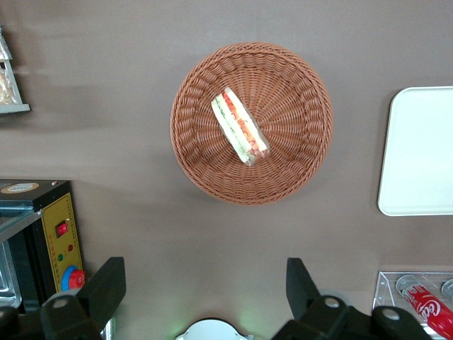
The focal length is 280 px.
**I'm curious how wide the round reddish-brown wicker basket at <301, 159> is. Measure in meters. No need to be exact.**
Roughly 0.29 m.

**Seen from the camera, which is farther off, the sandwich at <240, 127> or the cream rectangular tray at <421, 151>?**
The cream rectangular tray.

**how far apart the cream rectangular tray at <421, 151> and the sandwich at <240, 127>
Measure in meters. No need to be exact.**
Roughly 0.39 m.

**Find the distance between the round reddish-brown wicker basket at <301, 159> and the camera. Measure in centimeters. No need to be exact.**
Roughly 54 cm.

